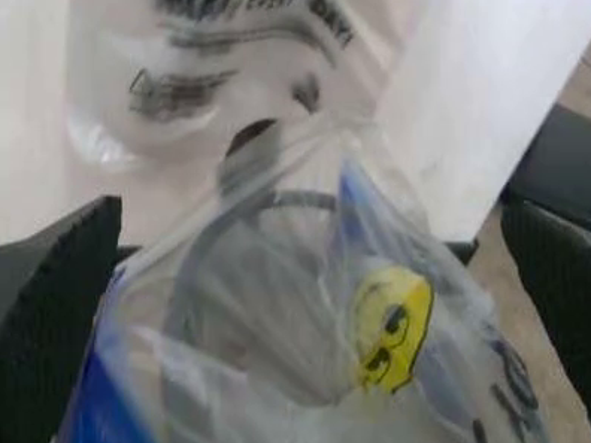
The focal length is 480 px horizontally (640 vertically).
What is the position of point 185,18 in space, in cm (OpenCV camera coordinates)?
(-8.4, -11.7, 36.6)

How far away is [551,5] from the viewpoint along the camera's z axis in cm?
59.6

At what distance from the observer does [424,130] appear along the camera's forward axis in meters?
0.629

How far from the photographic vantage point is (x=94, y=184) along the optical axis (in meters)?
0.473

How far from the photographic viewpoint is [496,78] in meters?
0.629

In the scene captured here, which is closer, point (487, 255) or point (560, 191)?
point (487, 255)

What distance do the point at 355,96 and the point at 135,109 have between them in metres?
0.192

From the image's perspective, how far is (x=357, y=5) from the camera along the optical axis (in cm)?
41.3

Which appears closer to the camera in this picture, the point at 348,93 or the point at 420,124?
the point at 348,93

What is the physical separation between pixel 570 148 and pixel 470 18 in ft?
2.724

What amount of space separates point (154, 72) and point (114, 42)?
37 millimetres

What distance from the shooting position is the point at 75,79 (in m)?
0.351

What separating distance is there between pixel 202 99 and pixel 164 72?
4.6cm

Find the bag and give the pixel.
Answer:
[393, 372]

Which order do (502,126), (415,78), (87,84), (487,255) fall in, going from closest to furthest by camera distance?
(87,84) → (415,78) → (502,126) → (487,255)

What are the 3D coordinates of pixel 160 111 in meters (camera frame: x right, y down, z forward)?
(-0.113, -0.069, 0.398)

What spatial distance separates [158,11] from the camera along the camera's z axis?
353 millimetres

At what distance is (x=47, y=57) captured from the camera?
15.26 inches
